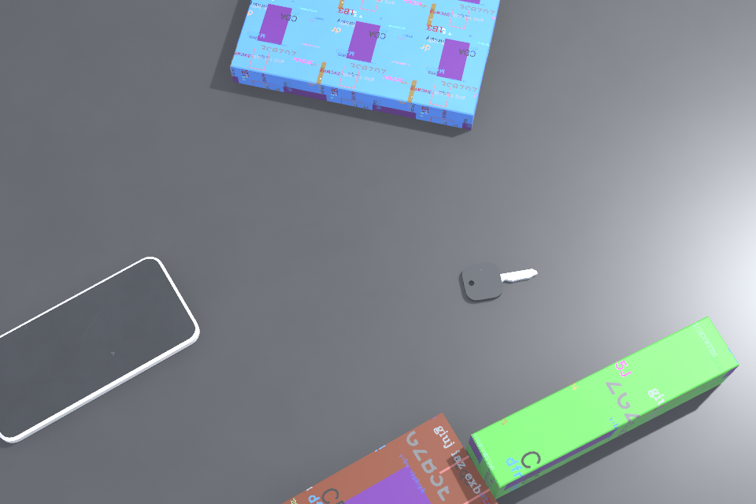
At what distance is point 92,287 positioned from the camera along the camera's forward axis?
2.654ft

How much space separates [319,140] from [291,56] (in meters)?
0.065

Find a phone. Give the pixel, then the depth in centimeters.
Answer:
[90,346], 79.3 centimeters

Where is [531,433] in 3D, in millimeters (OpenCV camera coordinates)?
(96, 114, 735)

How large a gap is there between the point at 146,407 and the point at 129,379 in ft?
0.075

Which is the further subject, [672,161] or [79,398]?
[672,161]

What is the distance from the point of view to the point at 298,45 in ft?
2.839

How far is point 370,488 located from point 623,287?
0.747 ft

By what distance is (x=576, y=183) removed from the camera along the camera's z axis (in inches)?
33.39

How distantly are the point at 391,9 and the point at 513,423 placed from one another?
0.329m

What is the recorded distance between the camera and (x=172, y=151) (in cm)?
85.8

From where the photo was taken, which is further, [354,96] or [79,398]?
[354,96]

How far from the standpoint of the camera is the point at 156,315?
2.629 feet

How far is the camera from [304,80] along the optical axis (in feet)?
2.803

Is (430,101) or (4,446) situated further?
(430,101)

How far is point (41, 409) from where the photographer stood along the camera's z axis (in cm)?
77.6

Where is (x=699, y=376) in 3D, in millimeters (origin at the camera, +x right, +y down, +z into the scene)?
(205, 80, 748)

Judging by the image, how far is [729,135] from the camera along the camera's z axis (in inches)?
33.98
